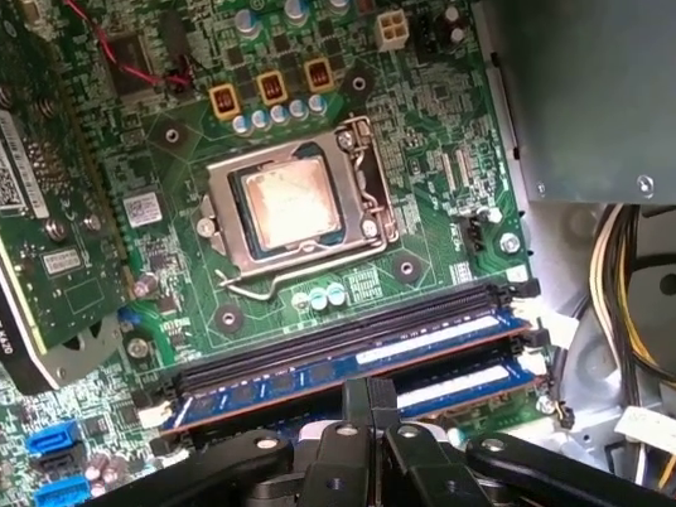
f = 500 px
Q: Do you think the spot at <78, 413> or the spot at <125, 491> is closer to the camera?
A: The spot at <125, 491>.
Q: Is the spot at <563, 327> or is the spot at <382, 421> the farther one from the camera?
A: The spot at <563, 327>.
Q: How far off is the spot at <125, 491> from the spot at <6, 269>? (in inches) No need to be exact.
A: ~3 inches.
